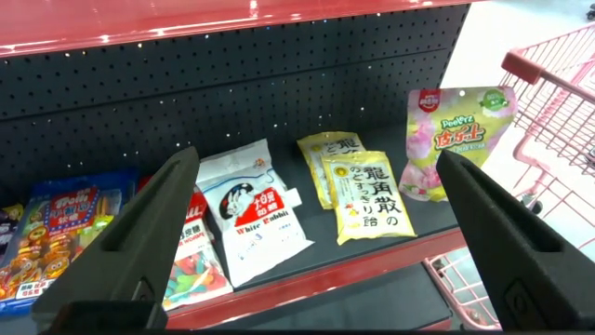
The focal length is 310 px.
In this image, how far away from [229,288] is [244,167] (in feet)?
0.67

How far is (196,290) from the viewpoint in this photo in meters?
0.44

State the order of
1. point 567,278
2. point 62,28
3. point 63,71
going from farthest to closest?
1. point 63,71
2. point 62,28
3. point 567,278

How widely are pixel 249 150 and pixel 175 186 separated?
1.487 feet

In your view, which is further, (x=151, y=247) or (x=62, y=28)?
(x=62, y=28)

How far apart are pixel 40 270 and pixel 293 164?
429mm

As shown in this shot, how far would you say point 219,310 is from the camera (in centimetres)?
44.2

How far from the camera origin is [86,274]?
0.07m

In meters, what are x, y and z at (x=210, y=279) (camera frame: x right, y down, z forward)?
(-0.125, 0.155, 0.445)

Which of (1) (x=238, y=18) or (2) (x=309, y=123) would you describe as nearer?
(1) (x=238, y=18)

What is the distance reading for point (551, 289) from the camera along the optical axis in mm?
69

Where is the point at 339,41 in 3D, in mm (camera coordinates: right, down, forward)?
(77, -235, 540)

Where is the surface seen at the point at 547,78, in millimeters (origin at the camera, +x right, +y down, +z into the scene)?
(391, -149, 473)

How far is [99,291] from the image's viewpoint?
67mm

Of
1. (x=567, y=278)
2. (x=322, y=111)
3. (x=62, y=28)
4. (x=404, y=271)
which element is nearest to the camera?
(x=567, y=278)

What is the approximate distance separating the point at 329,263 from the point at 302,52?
1.176 ft

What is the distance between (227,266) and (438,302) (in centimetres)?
63.6

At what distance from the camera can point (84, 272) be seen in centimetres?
7.1

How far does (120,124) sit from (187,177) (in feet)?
1.58

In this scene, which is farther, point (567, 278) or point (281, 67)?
point (281, 67)

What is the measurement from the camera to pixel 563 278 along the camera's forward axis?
7.0cm

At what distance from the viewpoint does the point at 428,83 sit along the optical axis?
0.66m

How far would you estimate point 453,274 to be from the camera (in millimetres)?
900
